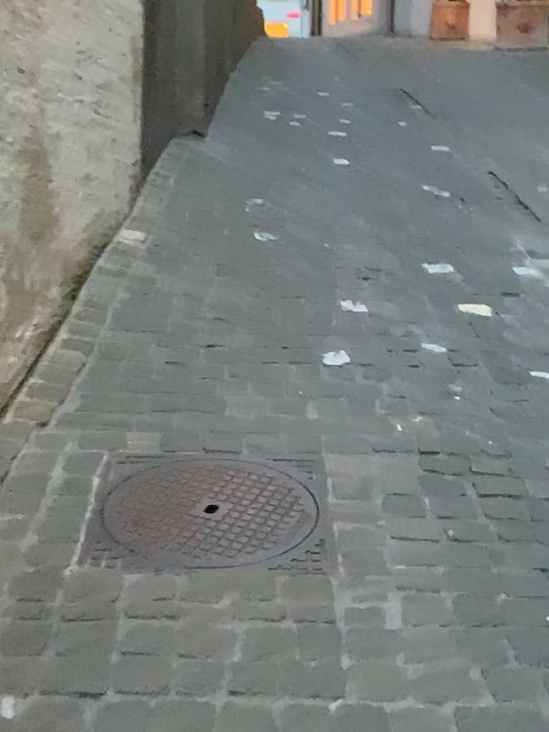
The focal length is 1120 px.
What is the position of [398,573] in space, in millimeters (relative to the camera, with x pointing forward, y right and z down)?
(2261, 244, 404)

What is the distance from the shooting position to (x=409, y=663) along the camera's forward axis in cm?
199

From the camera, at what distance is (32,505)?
2446 mm

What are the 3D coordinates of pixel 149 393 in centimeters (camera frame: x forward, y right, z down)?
(302, -33, 7)

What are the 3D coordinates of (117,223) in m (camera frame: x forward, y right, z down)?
(4.37, -0.61, -0.55)

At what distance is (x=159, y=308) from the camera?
3.59m

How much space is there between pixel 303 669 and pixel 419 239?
2726 mm

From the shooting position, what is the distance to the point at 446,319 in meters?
3.63

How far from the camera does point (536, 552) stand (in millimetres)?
2345

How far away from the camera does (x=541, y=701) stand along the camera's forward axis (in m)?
1.91

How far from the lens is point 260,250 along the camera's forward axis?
13.8 feet

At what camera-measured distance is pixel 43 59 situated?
3.02m

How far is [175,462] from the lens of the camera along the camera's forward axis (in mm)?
2692
